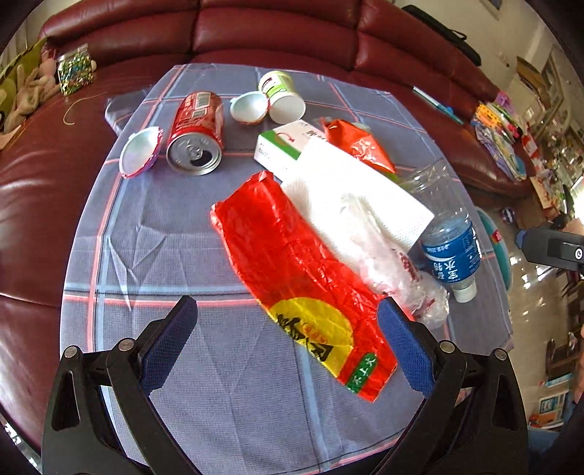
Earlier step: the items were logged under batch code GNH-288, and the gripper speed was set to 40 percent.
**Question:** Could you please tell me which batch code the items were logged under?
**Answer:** The items were logged under batch code GNH-288.

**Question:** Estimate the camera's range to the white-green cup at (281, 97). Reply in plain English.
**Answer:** The camera depth at the white-green cup at (281, 97) is 245 millimeters.

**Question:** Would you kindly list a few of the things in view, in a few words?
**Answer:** Can, bottle, packets, cup, sofa

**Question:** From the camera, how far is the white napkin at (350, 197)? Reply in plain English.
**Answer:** The z-distance from the camera to the white napkin at (350, 197) is 181 millimeters.

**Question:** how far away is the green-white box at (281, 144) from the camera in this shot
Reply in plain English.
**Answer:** Along the camera's viewing axis, the green-white box at (281, 144) is 208 millimeters out.

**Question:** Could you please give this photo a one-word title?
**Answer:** Clutter

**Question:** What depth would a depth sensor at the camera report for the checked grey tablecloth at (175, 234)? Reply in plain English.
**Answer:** In camera coordinates, the checked grey tablecloth at (175, 234) has a depth of 177 millimeters.

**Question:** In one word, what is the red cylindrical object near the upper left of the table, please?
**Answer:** Can

